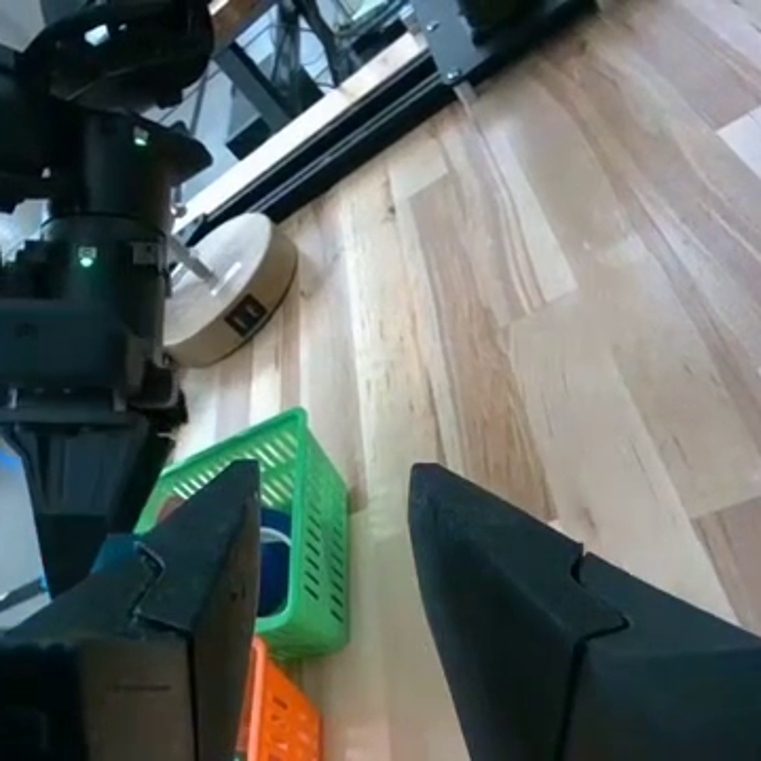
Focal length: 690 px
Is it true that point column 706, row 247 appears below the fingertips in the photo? No.
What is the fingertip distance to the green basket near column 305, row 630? I estimate 7.9 in.
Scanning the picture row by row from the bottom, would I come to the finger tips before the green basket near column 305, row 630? No.
